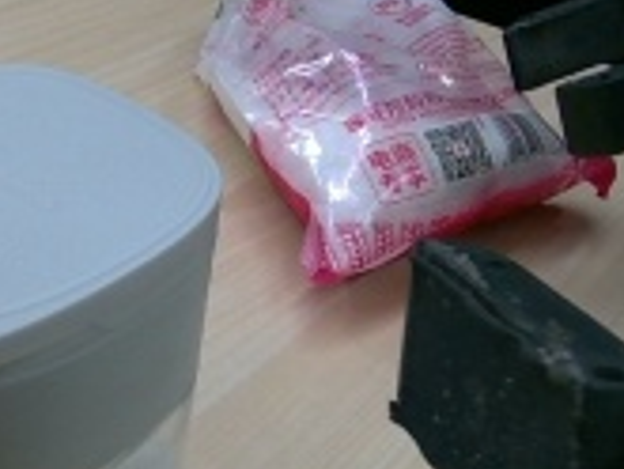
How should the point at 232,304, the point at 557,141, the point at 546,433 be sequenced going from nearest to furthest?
the point at 546,433 < the point at 232,304 < the point at 557,141

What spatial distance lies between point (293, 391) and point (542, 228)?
5.90 inches

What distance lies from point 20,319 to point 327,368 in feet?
0.562

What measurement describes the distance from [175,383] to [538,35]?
20.1 centimetres

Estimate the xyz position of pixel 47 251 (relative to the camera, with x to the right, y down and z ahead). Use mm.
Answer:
(-43, 3, 129)

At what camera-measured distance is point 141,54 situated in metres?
0.438

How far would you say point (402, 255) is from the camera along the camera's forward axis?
0.336 metres

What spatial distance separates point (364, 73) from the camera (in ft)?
1.086

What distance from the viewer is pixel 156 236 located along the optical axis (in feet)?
0.446

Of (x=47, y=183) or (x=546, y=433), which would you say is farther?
(x=47, y=183)

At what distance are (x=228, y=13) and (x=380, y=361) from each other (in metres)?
0.188

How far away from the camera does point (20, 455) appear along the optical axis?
0.133 m

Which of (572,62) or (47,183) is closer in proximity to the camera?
(47,183)

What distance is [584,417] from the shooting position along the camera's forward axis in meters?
0.076

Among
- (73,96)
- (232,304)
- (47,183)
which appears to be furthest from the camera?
(232,304)

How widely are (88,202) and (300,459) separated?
0.133m

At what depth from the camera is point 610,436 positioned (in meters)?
0.076

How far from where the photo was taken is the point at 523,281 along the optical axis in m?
0.095

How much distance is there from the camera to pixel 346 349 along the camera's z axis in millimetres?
287

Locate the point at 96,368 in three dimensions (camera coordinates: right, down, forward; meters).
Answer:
(-0.036, 0.023, 0.134)

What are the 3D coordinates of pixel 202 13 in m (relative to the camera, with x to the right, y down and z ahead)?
(-0.067, -0.134, 0.496)

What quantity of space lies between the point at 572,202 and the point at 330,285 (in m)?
0.132
